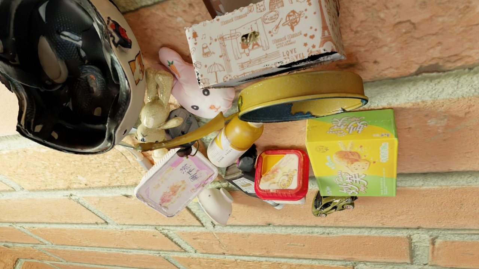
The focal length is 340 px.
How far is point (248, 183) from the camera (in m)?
0.86
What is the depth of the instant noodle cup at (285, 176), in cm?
77.5
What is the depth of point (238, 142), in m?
0.67
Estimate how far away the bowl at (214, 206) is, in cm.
95.2
